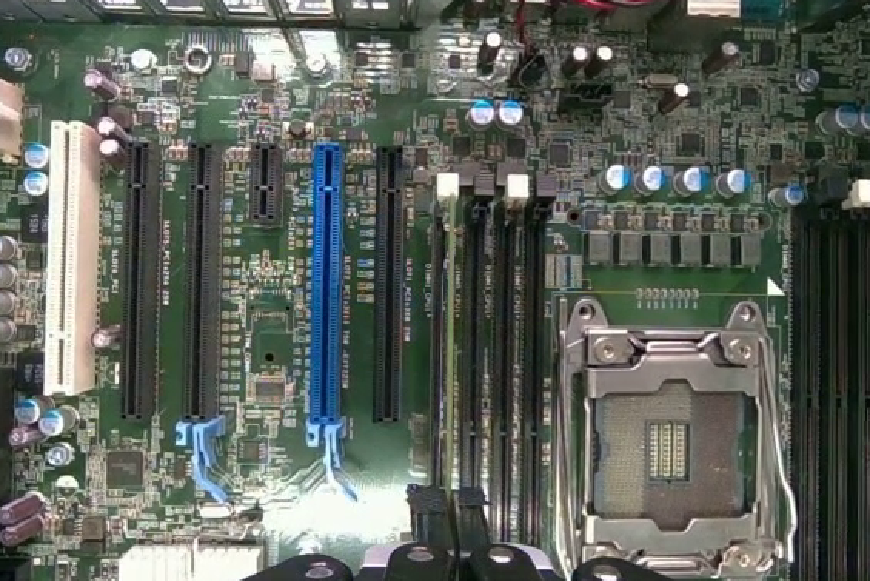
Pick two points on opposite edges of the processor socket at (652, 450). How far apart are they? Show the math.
True size ≈ 7.7 cm
Edge pixels: (558, 450), (781, 450)
Size in pixels = 781 - 558 = 223 px
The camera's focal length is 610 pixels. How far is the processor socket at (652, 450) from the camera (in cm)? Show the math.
Distance = focal length * true size / size in pixels = 610 * 7.7 / 223 = 21.1 cm
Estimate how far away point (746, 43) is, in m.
0.212
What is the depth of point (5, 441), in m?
0.192
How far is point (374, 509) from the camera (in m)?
0.204
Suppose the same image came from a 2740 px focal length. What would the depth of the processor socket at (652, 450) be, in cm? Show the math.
Distance = focal length * true size / size in pixels = 2740 * 7.7 / 223 = 94.6 cm
